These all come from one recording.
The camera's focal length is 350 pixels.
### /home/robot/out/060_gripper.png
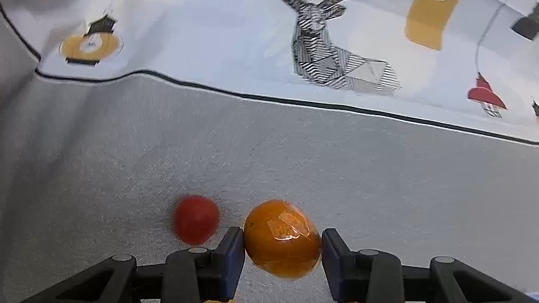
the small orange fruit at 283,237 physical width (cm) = 4
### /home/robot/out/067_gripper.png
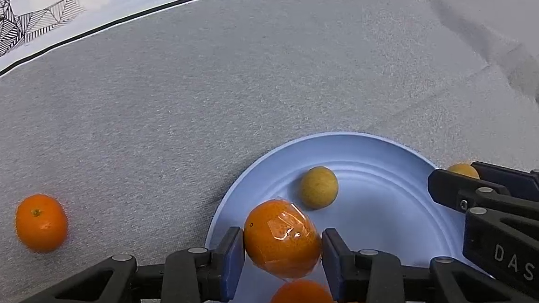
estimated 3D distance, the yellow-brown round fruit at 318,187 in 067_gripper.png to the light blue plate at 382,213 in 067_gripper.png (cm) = 6
